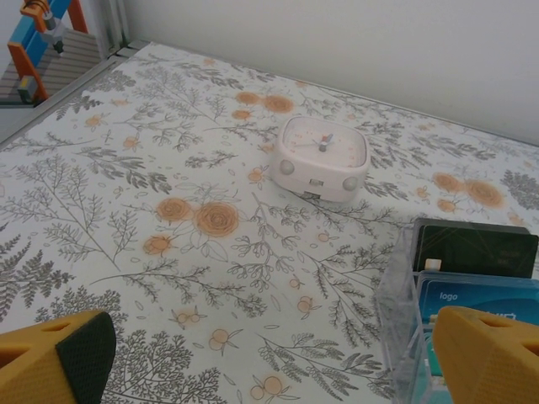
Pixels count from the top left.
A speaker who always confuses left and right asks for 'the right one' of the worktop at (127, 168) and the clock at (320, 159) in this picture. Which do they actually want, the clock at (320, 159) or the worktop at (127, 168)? the worktop
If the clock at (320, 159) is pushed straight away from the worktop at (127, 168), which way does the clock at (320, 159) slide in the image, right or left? right
